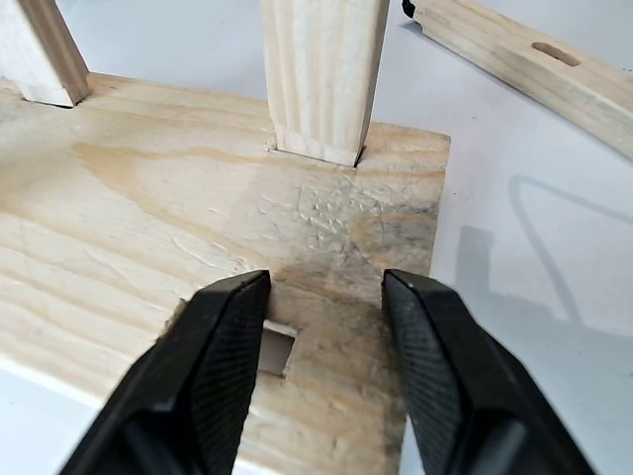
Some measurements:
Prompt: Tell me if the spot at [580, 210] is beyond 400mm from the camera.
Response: No.

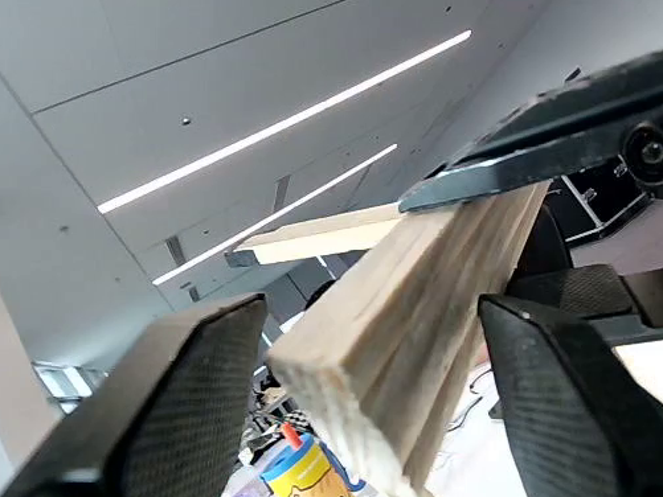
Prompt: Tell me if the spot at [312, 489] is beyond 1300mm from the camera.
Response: No.

